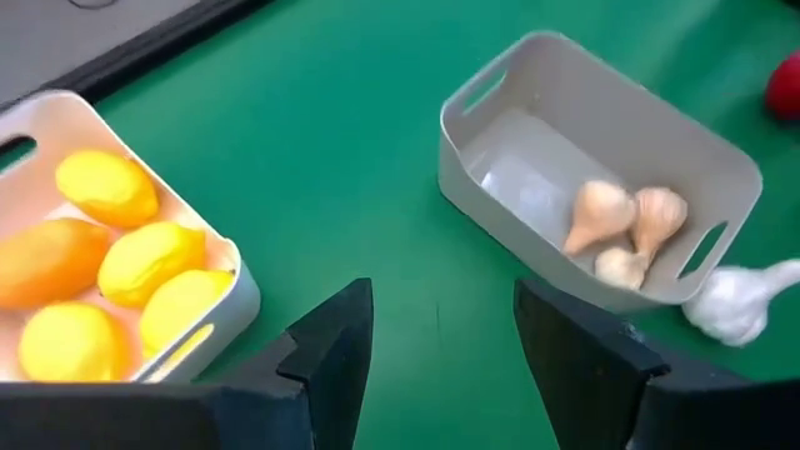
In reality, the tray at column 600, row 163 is 200 mm wide.
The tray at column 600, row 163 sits 362 mm from the camera.
